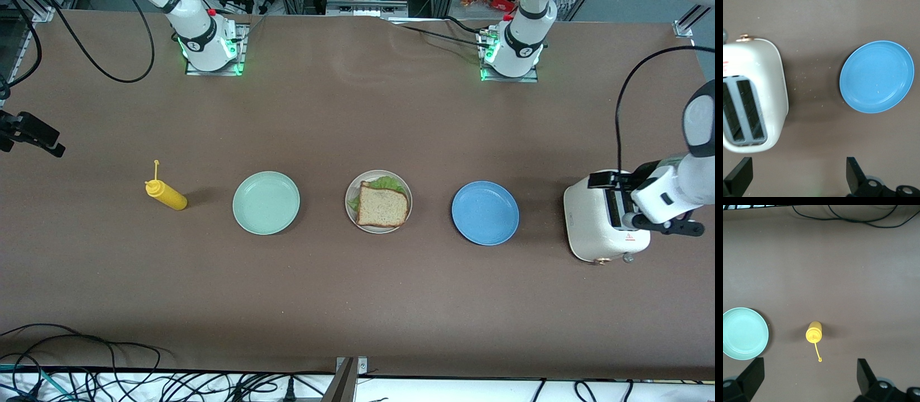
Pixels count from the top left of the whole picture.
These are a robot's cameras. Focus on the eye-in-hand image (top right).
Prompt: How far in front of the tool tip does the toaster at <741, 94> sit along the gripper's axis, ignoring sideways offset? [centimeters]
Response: About 14.1 cm.

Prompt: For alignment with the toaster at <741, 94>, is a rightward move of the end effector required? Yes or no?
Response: No.

